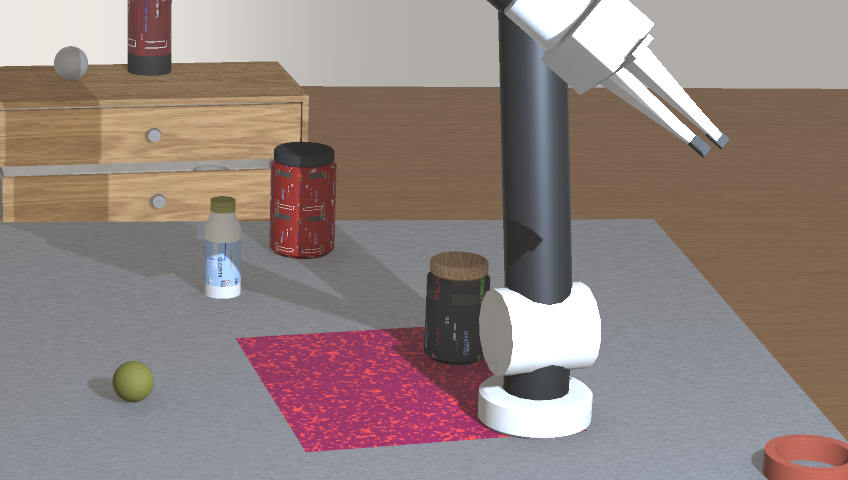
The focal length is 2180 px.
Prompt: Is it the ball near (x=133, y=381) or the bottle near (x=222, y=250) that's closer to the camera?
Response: The ball

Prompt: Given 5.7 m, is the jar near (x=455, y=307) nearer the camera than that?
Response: Yes

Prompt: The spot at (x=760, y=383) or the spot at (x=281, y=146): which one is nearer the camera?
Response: The spot at (x=760, y=383)

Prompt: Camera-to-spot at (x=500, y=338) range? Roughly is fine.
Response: 2.2 m

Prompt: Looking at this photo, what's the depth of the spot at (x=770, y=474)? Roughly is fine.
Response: 2.1 m

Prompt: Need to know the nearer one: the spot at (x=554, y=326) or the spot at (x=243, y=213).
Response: The spot at (x=554, y=326)

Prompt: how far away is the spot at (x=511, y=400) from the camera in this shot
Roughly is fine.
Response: 2.2 m

